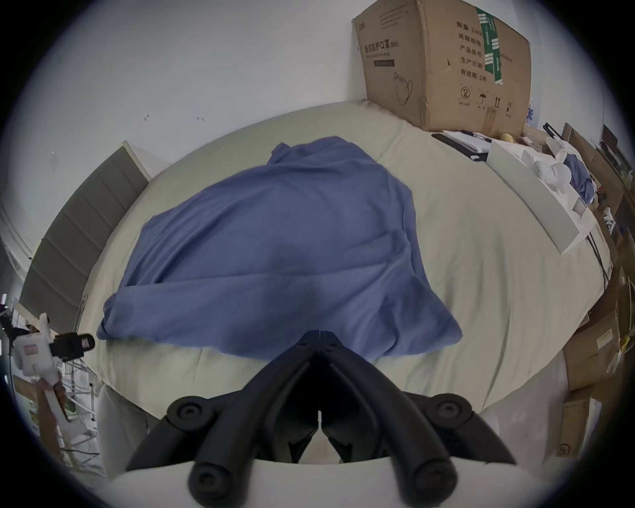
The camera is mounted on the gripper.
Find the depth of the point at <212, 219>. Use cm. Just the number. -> 30.4
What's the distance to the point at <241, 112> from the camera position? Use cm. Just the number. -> 77.9
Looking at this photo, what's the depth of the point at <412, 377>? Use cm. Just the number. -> 13.2
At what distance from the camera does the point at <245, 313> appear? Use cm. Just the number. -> 19.6
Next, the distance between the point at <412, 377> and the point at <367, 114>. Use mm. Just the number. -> 771
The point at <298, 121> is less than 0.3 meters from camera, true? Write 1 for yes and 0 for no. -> 0
